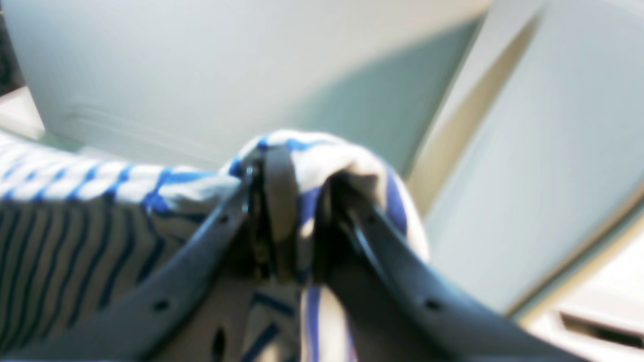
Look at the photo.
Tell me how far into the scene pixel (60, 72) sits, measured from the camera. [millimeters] 540
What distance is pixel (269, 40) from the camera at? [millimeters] 429
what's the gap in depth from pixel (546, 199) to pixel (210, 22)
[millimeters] 172
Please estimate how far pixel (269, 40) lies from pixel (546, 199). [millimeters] 354
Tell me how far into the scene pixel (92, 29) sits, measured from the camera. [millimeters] 483
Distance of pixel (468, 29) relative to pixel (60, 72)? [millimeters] 634
